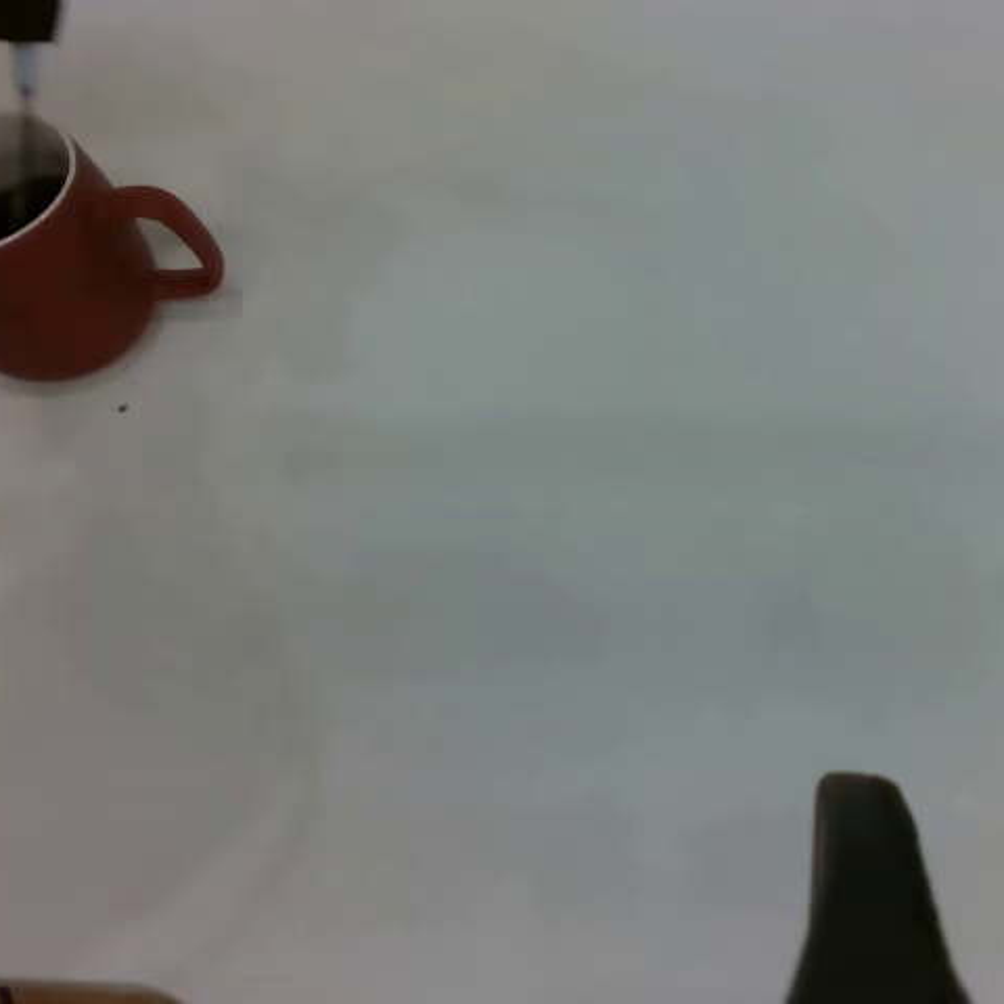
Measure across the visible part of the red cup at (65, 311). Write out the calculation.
Actual span: about 9.9 cm
Edge pixels: (28, 379), (135, 187)
Apparent span = sqrt((135 - 28)^2 + (379 - 187)^2) = 220 px
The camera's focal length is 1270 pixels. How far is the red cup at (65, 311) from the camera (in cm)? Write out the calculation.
Distance = focal length * actual span / apparent span = 1270 * 9.9 / 220 = 57.1 cm
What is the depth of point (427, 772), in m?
0.48
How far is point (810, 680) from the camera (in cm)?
50.3
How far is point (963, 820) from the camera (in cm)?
47.5
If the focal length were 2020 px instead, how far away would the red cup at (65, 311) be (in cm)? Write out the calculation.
Distance = focal length * actual span / apparent span = 2020 * 9.9 / 220 = 90.9 cm
